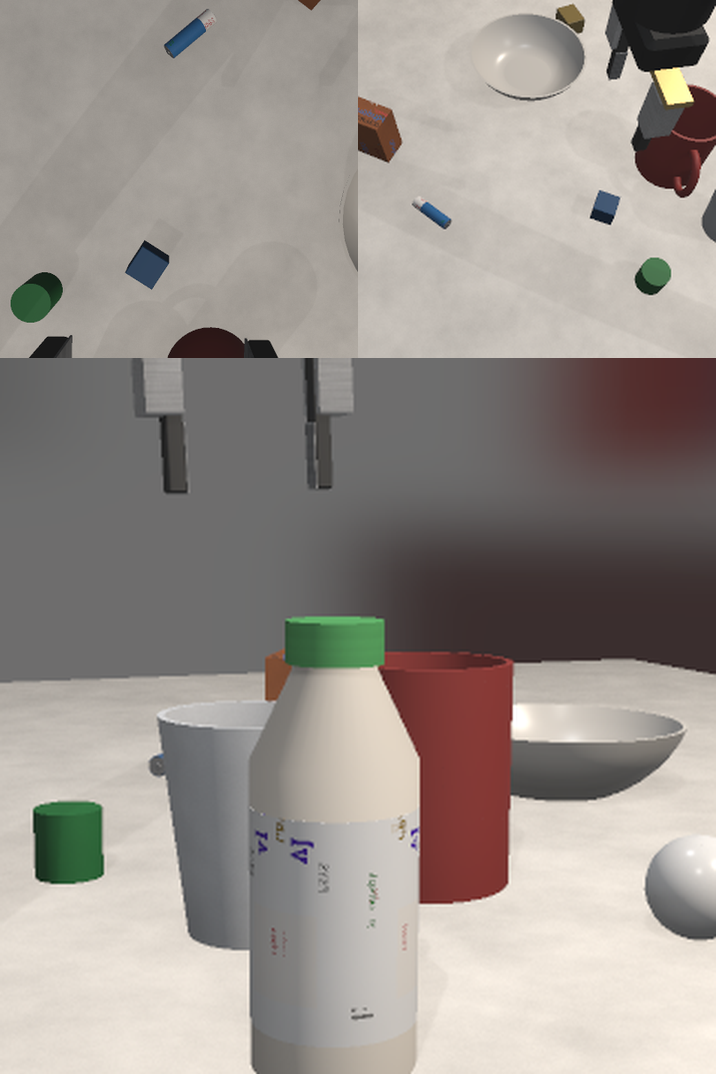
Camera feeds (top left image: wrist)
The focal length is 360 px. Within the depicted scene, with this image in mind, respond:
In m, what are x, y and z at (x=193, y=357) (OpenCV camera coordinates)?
(0.011, 0.143, 0.287)

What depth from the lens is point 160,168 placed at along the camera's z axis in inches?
12.92

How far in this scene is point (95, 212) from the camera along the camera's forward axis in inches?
12.91

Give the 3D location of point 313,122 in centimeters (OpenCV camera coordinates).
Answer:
(12.5, -5.2, 33.0)

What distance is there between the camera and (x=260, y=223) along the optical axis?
0.332m

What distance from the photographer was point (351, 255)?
30.0 centimetres

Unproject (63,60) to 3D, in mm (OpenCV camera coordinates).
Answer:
(-103, -105, 324)

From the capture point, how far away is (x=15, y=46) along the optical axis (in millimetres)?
322

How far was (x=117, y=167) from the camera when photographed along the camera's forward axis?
32.7 cm

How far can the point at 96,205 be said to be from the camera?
0.328 metres

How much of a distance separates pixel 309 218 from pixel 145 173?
157mm

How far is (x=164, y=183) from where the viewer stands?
32.9cm

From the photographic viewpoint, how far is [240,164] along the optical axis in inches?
12.99

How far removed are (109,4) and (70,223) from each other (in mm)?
199
